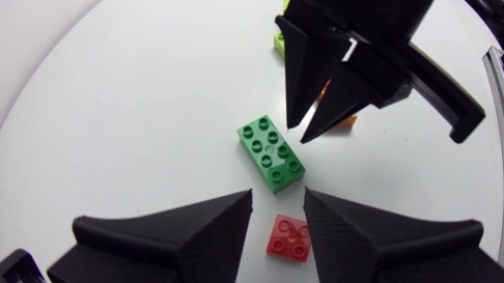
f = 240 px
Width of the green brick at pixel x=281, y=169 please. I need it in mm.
31 mm.
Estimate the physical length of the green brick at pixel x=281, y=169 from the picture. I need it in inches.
2.5 in.
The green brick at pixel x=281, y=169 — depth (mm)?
190 mm.
